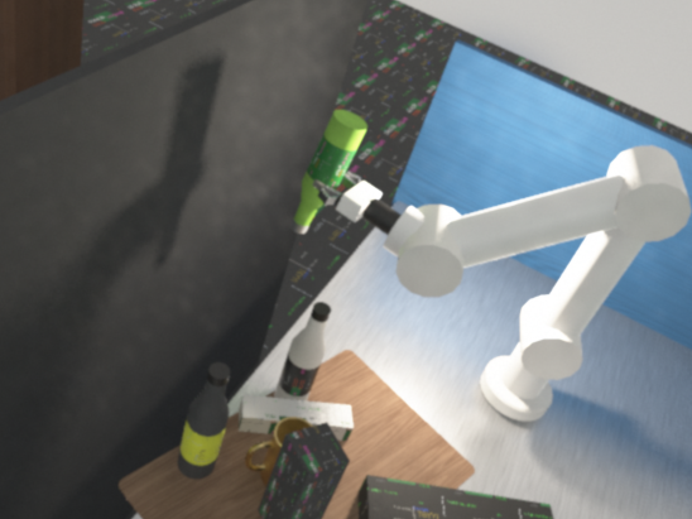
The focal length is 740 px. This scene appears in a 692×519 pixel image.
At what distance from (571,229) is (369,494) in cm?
52.3

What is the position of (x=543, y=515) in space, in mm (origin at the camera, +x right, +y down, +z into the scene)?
(325, 423, 1230)

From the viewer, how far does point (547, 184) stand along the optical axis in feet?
5.639

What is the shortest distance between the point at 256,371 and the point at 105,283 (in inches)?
12.93

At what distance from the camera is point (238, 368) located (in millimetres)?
2276

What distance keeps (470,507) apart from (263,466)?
1.118ft

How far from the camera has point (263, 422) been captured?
48.81 inches

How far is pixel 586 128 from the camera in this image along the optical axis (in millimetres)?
1615

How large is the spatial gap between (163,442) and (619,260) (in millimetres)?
1261

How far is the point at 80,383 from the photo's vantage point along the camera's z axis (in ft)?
4.220

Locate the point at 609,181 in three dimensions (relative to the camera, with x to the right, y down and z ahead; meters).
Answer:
(0.411, -0.122, 1.167)

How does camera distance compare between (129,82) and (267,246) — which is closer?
(129,82)

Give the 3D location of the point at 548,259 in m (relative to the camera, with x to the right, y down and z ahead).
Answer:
(0.492, 0.000, 1.815)

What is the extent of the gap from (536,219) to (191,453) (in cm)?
64.4

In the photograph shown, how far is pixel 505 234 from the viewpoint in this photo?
3.854ft

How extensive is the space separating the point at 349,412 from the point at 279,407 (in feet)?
0.408

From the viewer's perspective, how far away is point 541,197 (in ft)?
3.896

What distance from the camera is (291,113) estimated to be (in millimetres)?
1598

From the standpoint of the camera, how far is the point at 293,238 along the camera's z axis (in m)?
2.125
